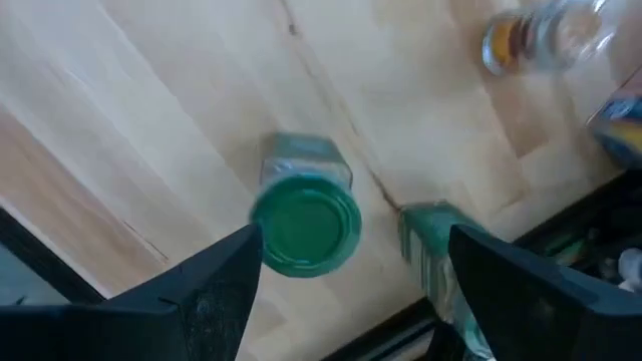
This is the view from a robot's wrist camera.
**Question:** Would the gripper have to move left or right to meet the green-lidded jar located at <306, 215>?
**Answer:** left

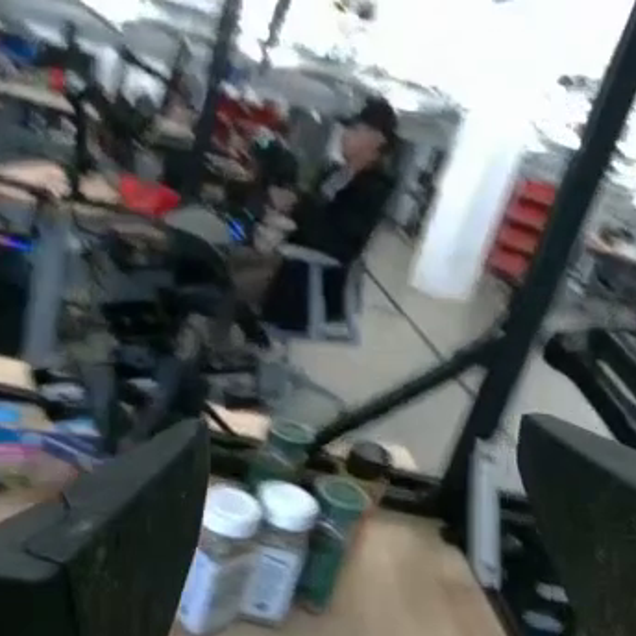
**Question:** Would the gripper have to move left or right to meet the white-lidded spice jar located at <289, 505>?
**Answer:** left

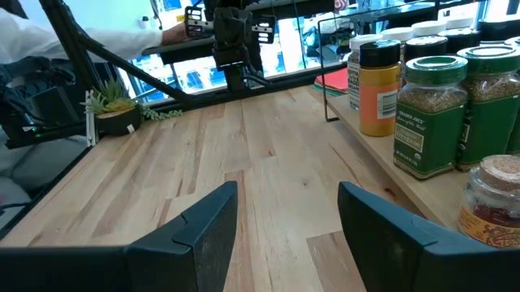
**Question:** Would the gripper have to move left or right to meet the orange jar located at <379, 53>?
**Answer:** right

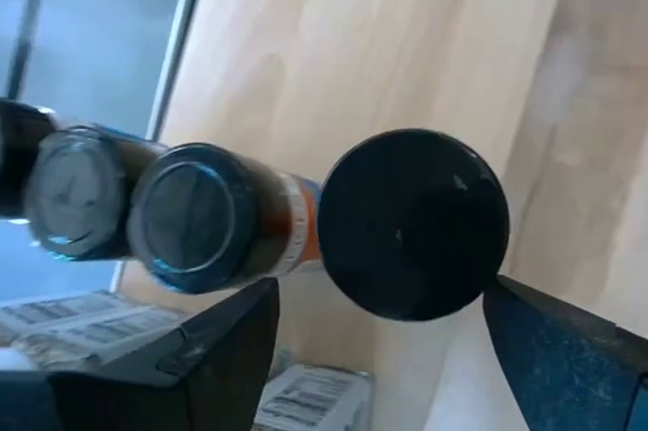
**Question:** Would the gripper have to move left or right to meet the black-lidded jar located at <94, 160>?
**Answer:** left

